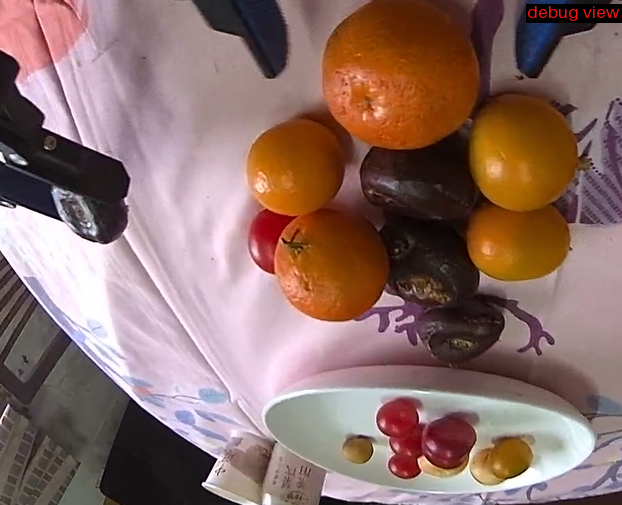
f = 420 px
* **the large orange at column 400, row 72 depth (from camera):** 9.5 centimetres.
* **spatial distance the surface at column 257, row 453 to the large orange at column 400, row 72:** 46.3 centimetres.
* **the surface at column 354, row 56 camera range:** 10.2 centimetres.
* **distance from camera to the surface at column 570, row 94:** 11.5 centimetres.
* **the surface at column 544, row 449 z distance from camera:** 29.1 centimetres.
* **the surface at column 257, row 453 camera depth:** 45.0 centimetres.
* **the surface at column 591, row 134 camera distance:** 12.2 centimetres.
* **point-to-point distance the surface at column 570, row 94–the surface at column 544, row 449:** 30.8 centimetres.
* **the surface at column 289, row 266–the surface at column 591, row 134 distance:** 12.2 centimetres.
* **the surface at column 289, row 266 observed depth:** 15.4 centimetres.
